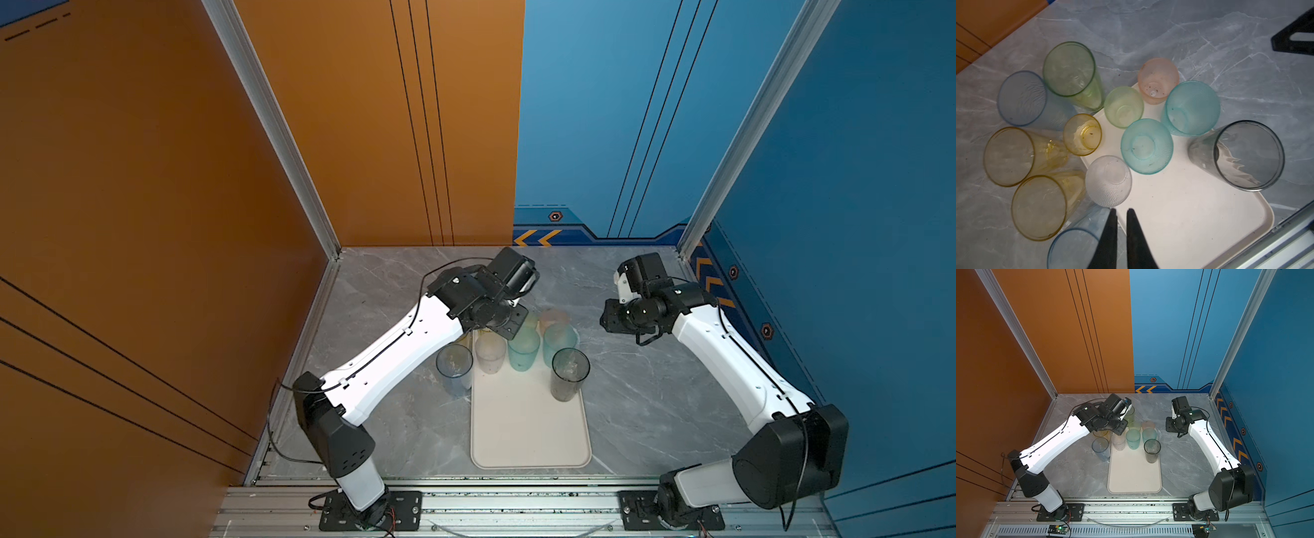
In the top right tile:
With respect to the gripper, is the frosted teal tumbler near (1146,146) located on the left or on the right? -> right
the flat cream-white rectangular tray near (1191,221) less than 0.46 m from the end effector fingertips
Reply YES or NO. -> YES
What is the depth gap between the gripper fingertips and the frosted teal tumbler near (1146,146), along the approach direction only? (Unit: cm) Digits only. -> 13.3
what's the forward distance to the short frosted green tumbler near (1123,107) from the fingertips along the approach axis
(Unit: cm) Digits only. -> 20.2
